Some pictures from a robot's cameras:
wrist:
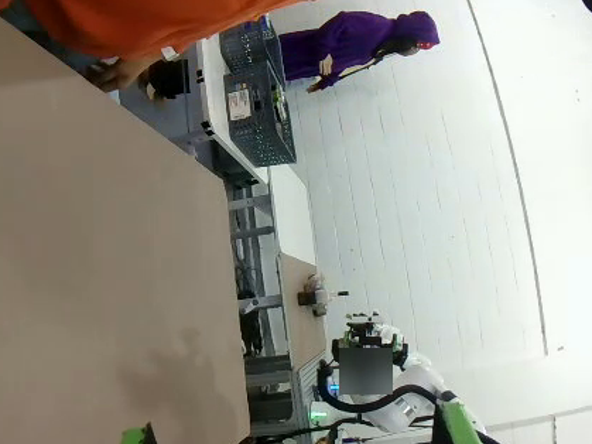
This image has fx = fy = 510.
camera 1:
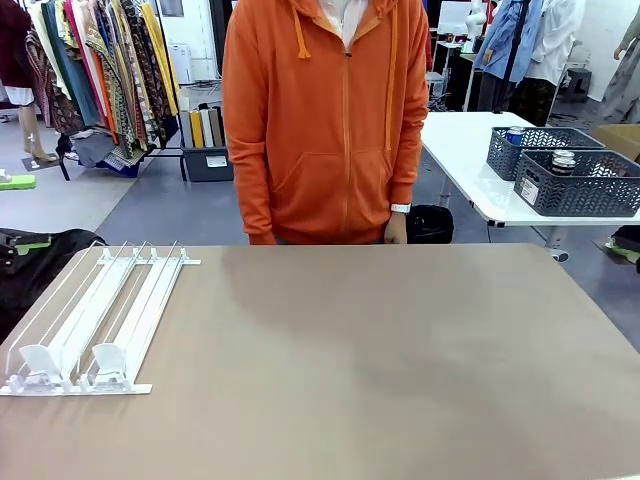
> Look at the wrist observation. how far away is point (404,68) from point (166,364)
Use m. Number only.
3.8
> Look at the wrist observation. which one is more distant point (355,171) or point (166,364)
point (355,171)
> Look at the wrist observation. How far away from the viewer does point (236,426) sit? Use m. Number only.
1.0
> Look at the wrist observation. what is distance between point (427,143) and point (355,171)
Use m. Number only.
0.6
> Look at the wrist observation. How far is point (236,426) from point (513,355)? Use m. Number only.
3.1
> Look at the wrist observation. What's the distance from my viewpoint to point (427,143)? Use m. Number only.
3.9
